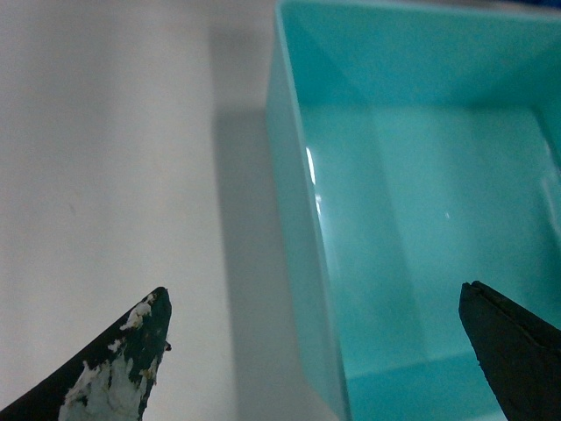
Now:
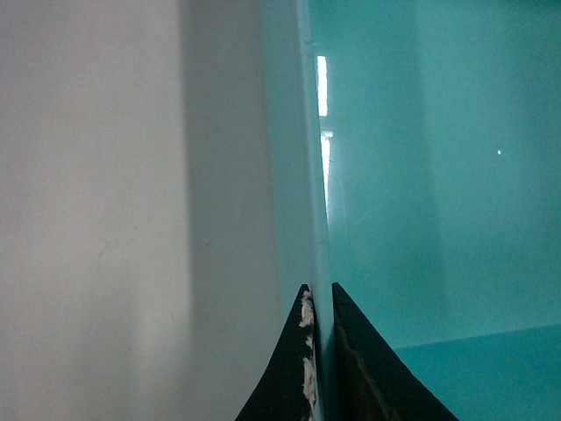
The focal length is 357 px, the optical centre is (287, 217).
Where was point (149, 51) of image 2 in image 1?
[193, 170]
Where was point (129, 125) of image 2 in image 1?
[182, 223]
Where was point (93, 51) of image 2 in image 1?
[155, 174]
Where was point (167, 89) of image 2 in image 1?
[207, 195]
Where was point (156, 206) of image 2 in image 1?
[204, 280]
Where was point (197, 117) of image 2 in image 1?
[229, 214]
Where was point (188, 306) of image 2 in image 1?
[231, 354]
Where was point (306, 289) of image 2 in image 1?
on the gripper
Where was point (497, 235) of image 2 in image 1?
[457, 282]
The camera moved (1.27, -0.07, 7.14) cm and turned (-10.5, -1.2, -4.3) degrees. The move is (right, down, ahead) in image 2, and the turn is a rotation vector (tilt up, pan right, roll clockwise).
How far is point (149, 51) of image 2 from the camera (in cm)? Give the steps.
Same point in image 1: (193, 170)
Lens distortion: small
Without the rotation = (193, 170) rotated by (10.5, 1.2, 4.3) degrees = (203, 94)
Disparity in x = 203 − 149 = 54 px
Pixels from centre = 203 − 287 = -84 px
Depth = (focal length × move right − pixels from centre × move ahead) / disparity = (357 × 1.27 − (-84) × 7.14) / 54 = (453.39 − (-599.76)) / 54 = 1053.15 / 54 = 19.5 cm
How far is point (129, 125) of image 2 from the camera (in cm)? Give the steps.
Same point in image 1: (182, 223)
Lens distortion: small
Without the rotation = (182, 223) rotated by (10.5, 1.2, 4.3) degrees = (191, 149)
Disparity in x = 191 − 129 = 62 px
Pixels from centre = 191 − 287 = -96 px
Depth = (focal length × move right − pixels from centre × move ahead) / disparity = (357 × 1.27 − (-96) × 7.14) / 62 = (453.39 − (-685.44)) / 62 = 1138.83 / 62 = 18.4 cm
